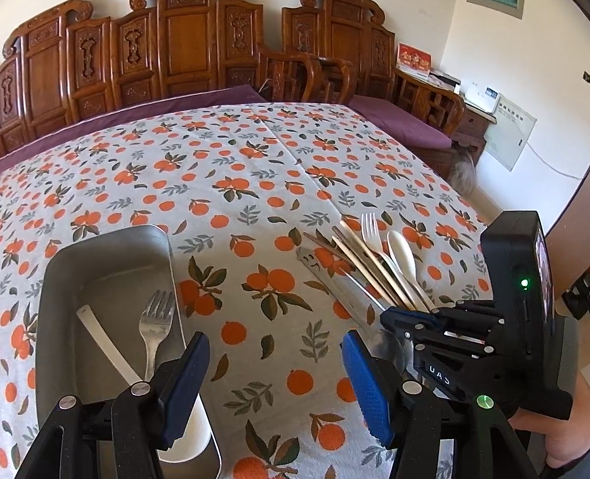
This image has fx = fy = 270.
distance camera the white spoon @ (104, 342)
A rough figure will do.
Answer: From where the picture was taken, the white spoon @ (104, 342) is about 150 millimetres away.
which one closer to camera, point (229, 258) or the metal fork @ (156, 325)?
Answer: Of point (229, 258) and the metal fork @ (156, 325), the camera is closer to the metal fork @ (156, 325).
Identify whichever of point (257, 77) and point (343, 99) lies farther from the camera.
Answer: Of point (257, 77) and point (343, 99), the camera is farther from point (257, 77).
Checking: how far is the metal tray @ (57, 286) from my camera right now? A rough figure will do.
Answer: The metal tray @ (57, 286) has a depth from the camera of 161 millimetres.
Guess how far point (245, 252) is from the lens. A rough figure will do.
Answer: The depth of point (245, 252) is 267 millimetres.
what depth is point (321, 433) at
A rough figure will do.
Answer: From the viewpoint of this photo, point (321, 433) is 156 millimetres away.
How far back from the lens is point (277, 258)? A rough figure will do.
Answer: The estimated depth of point (277, 258) from the camera is 267 millimetres.
